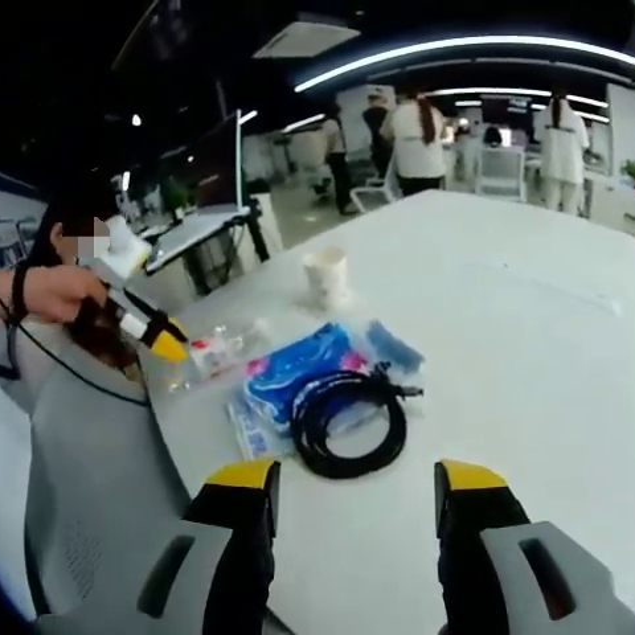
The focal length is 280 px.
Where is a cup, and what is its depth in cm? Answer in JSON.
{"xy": [327, 270], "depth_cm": 38.9}
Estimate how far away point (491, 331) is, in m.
0.337
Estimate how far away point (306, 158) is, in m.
4.040
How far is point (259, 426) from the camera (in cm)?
26.7
